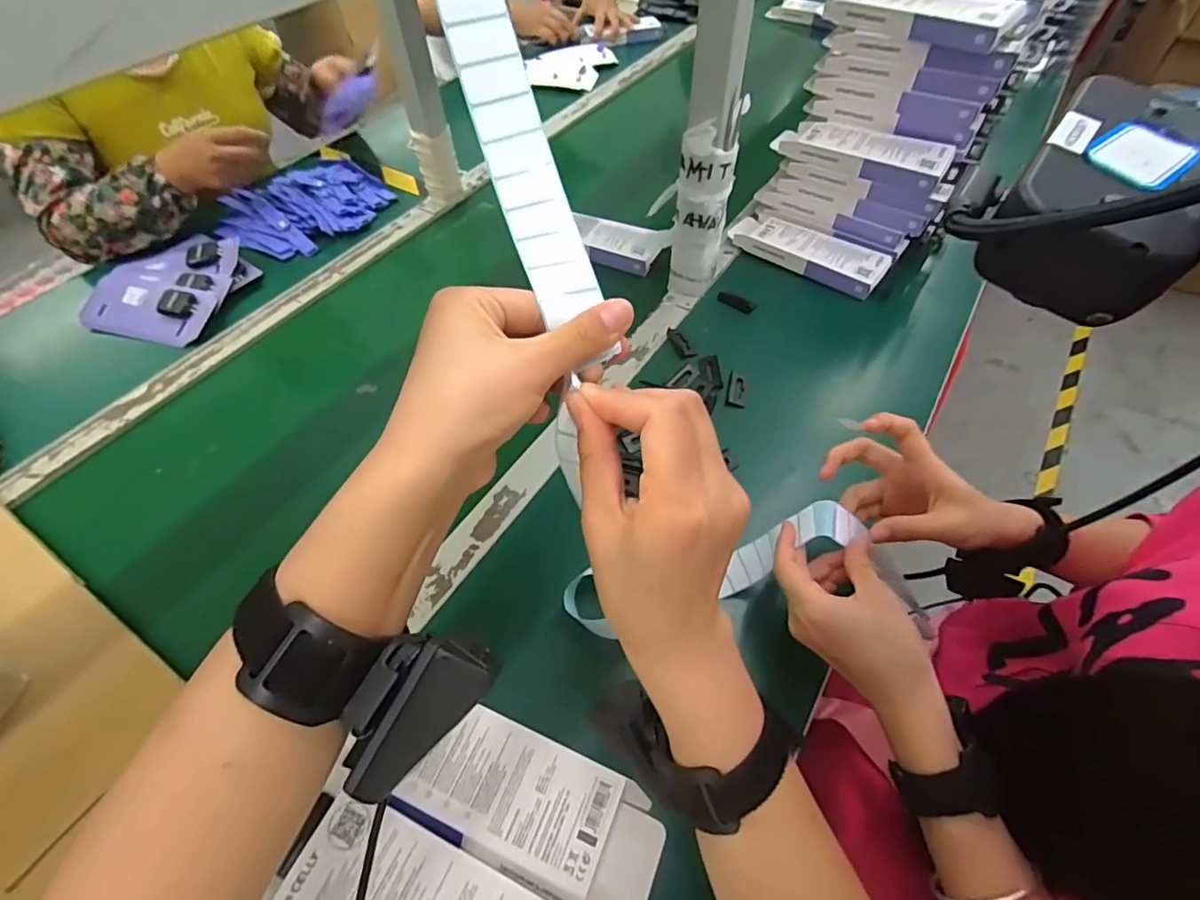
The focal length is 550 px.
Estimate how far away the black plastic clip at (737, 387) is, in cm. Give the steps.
Opposite edges: (739, 373), (733, 407)
Physical size ≈ 3.8 cm
Size in pixels = √((739 - 733)² + (407 - 373)²) = 35 px
Distance = focal length × physical size / size in pixels = 550 × 3.8 / 35 = 59.7 cm
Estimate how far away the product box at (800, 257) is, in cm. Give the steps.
Opposite edges: (730, 229), (881, 280)
Physical size ≈ 21.5 cm
Size in pixels = √((881 - 730)² + (280 - 229)²) = 159 px
Distance = focal length × physical size / size in pixels = 550 × 21.5 / 159 = 74.4 cm
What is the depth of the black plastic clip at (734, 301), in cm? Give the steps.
Opposite edges: (718, 293), (754, 310)
Physical size ≈ 5.2 cm
Size in pixels = √((754 - 718)² + (310 - 293)²) = 40 px
Distance = focal length × physical size / size in pixels = 550 × 5.2 / 40 = 71.5 cm
